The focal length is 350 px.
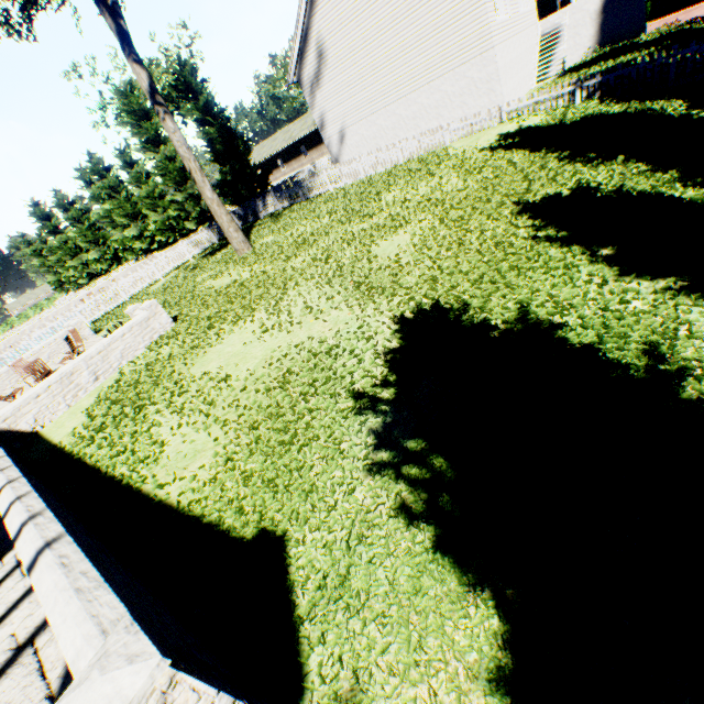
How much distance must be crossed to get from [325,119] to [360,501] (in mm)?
22862

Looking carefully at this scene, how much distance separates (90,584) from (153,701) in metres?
1.24

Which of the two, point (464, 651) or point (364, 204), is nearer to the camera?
point (464, 651)

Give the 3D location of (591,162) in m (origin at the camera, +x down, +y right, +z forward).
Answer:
(-4.81, 6.06, 8.92)

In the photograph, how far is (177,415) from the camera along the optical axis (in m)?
6.50

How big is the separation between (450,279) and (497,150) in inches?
338

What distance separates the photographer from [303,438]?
4.84m

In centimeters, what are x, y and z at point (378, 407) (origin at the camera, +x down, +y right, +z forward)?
(78, 38, 495)

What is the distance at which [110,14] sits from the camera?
12492 millimetres

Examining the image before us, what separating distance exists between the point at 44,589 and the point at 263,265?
10.9 m

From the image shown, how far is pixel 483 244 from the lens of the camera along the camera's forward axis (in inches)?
293

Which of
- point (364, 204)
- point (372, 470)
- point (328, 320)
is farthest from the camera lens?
point (364, 204)

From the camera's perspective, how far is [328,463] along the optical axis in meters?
4.29

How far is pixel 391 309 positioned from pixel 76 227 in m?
56.0

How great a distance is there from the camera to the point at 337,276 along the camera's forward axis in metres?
8.91

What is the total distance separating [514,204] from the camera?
860 cm

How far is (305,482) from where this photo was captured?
427cm

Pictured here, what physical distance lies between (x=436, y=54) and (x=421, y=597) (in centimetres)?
2087

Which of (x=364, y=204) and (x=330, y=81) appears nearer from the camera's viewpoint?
(x=364, y=204)

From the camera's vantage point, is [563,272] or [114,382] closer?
[563,272]

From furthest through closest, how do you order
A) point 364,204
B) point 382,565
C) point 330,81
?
point 330,81, point 364,204, point 382,565

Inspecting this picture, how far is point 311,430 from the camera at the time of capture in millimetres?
4824

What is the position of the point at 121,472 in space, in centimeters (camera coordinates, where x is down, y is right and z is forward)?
(193, -369, 564)
